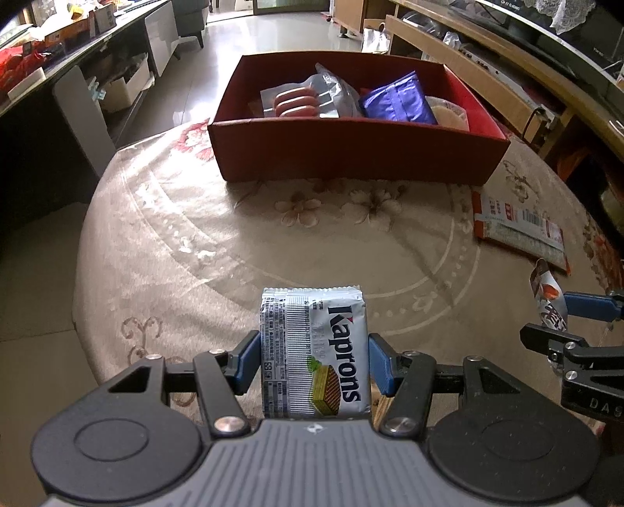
Query: What's the depth to the spot at pixel x=163, y=332?
Result: Depth: 7.7 inches.
Query: distance camera the beige flowered cloth near x=218, y=233
Result: Its depth is about 9.3 inches.
Query: How far from the camera would you say the red box near x=350, y=147 is?
Result: Its depth is about 9.2 inches.
Query: From the camera's point of view, which is nearer: the spot at pixel x=318, y=357 or the spot at pixel x=208, y=101?
Result: Pretty sure it's the spot at pixel x=318, y=357.
